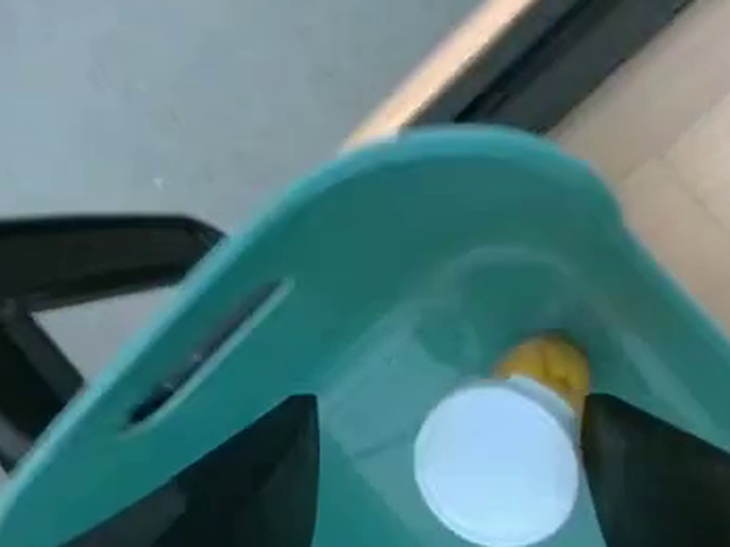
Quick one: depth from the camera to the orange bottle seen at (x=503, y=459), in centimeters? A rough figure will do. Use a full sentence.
Looking through the camera, the orange bottle seen at (x=503, y=459) is about 10 cm away.
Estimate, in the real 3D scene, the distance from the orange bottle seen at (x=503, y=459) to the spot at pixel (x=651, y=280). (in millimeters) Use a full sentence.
The distance separating the orange bottle seen at (x=503, y=459) and the spot at pixel (x=651, y=280) is roughly 36 mm.
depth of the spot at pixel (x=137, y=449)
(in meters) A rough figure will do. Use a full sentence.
The camera sees the spot at pixel (x=137, y=449) at a depth of 0.13 m.
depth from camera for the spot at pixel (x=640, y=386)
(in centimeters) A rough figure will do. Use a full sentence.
The distance between the lens and the spot at pixel (x=640, y=386) is 15 cm.
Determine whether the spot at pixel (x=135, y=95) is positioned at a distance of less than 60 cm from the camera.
No.
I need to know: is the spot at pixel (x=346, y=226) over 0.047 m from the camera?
Yes.
